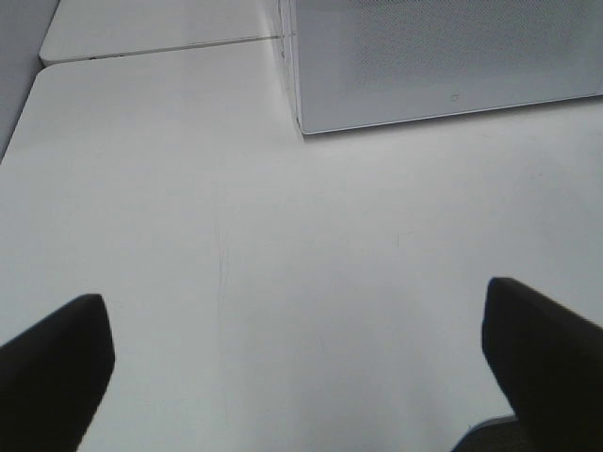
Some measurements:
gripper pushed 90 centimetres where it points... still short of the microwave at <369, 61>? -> No
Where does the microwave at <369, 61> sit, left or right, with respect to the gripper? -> For the microwave at <369, 61>, it's right.
